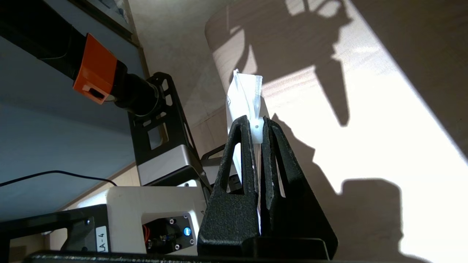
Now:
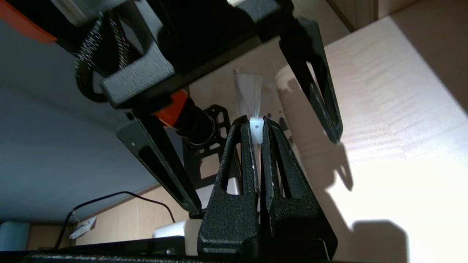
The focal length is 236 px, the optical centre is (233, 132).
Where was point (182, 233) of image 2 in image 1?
[105, 200]
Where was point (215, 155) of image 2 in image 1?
[163, 124]
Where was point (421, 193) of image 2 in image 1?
[339, 127]
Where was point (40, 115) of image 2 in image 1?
out of view
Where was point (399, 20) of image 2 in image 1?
out of view
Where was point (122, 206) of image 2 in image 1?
[92, 195]
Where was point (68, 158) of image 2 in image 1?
[14, 151]
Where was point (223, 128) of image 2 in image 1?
[168, 96]
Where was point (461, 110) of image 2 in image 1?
[375, 38]
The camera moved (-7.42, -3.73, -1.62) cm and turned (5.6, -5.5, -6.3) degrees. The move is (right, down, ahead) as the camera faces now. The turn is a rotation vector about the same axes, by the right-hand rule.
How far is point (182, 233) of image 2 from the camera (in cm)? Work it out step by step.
In image 1: (105, 200)
Lens distortion: small
Without the rotation = (105, 200) rotated by (-5.6, 5.5, 6.3) degrees = (122, 209)
Shift in x = 122 - 182 = -60 px
Pixels from centre = 122 - 233 = -111 px
Depth = (focal length · move right - pixels from centre · move ahead) / shift = (236 · (-7.42) - (-111) · (-1.62)) / (-60) = (-1751.12 - 179.82) / (-60) = -1930.94 / (-60) = 32.2 cm
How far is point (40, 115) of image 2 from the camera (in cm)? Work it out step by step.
In image 1: out of view, so can't triangulate
Estimated depth ≈ 86.0 cm
